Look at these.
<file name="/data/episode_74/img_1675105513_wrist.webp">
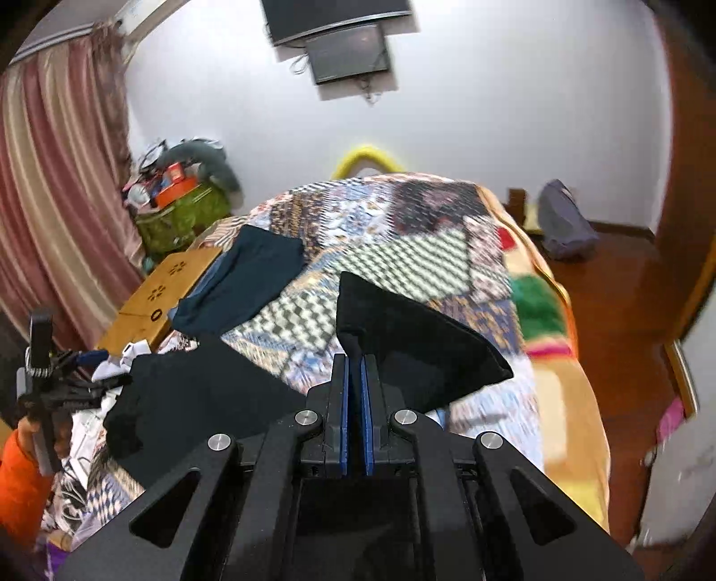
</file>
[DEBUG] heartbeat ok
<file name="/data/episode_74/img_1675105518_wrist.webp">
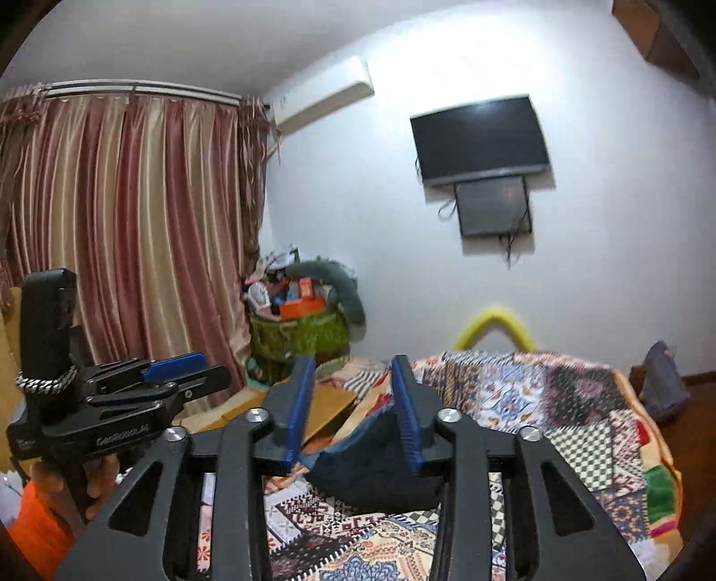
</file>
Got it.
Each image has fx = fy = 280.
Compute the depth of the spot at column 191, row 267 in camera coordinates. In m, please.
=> Approximately 1.563 m
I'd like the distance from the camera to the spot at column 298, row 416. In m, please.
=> Approximately 0.080 m
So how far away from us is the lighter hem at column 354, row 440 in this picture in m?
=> Approximately 0.580 m
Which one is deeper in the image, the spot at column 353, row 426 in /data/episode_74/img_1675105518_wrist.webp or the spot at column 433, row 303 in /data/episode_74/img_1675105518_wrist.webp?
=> The spot at column 433, row 303 in /data/episode_74/img_1675105518_wrist.webp
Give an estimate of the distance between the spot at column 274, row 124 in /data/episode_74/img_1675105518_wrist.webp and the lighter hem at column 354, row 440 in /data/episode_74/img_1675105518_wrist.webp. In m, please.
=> Approximately 2.332 m
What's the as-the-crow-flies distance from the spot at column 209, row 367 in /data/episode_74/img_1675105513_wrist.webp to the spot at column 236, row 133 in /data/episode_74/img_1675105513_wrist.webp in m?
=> Approximately 1.637 m
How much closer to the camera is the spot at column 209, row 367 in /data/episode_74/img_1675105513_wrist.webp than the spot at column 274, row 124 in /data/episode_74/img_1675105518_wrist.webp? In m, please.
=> 1.609 m
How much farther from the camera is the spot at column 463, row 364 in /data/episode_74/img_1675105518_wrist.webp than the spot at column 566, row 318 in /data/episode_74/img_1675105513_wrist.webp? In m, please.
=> 0.482 m
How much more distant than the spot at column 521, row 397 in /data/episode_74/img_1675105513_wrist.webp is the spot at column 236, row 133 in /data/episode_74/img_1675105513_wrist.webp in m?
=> Approximately 1.170 m
